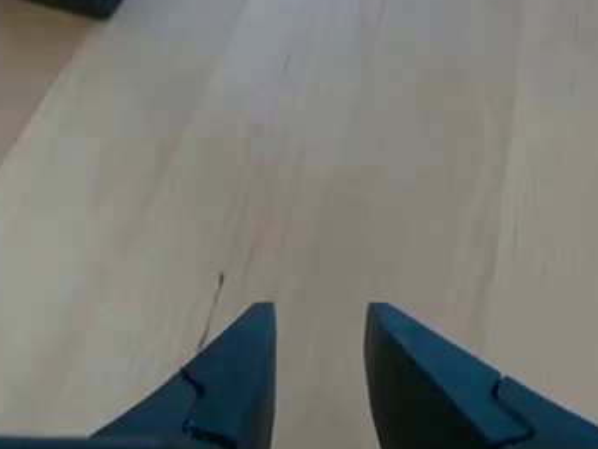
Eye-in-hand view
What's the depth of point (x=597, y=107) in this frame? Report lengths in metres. I'd say 0.179 m.
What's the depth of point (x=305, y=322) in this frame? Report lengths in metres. I'd say 0.137 m.
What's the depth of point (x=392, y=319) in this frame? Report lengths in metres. I'd say 0.098 m.
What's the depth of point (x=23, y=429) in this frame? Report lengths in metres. I'd say 0.119 m.
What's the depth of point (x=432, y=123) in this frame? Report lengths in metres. I'd say 0.172 m.
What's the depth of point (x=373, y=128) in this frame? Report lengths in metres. I'd say 0.170 m.
